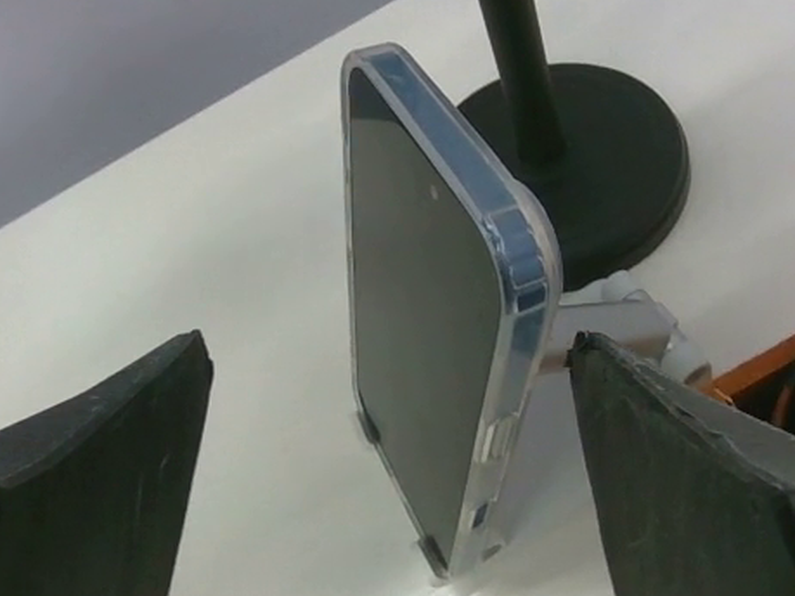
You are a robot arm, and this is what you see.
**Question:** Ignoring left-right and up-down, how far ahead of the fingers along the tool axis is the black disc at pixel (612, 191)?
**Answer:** about 0.125 m

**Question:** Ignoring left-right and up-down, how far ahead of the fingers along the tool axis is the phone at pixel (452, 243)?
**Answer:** about 0.008 m

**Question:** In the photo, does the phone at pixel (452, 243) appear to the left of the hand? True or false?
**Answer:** false

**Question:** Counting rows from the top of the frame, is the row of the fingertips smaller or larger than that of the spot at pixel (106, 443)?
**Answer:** smaller

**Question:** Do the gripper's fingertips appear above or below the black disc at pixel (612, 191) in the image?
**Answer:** below

